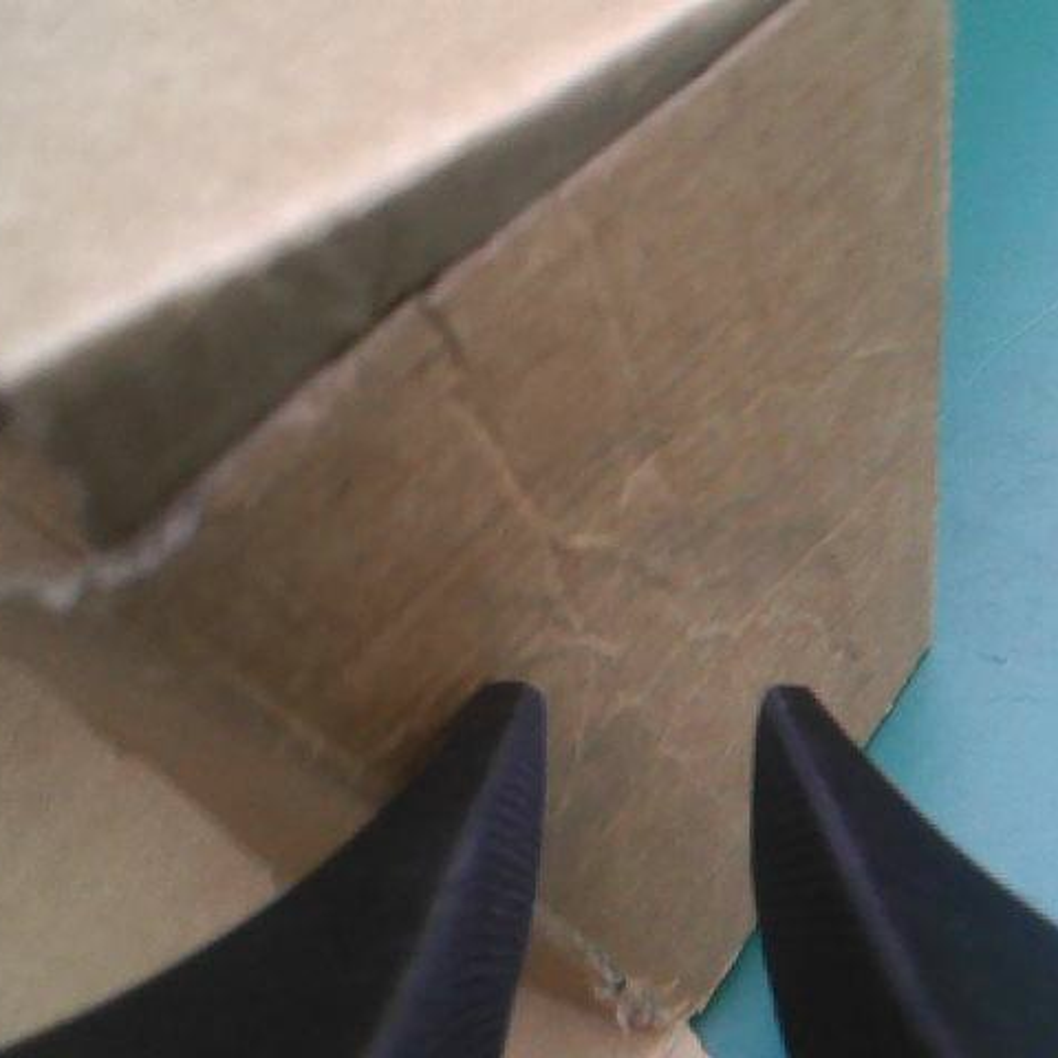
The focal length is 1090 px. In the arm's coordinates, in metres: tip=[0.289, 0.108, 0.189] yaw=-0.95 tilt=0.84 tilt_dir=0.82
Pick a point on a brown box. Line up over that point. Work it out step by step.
Brown box: at (620, 468)
Spot straight below the gripper: (728, 853)
Offset right in the picture ≈ 0.000 m
Offset up in the picture ≈ 0.029 m
Picture right, in the arm's axes = (cos(yaw), sin(yaw)) = (cos(-0.95), sin(-0.95)) = (0.582, -0.813)
Picture up, in the arm's axes = (-sin(yaw), cos(yaw)) = (0.813, 0.582)
Move = offset right × picture right + offset up × picture up = 0.000 × (0.582, -0.813) + 0.029 × (0.813, 0.582) = (0.024, 0.017) m
Goal = tip + move = (0.289, 0.108) + (0.024, 0.017) = (0.313, 0.125) m
Length of the move = √(0.024² + 0.017²) = 0.029 m
Lined up before moving (within 0.02 m)? 0.029 ≥ 0.02, so no
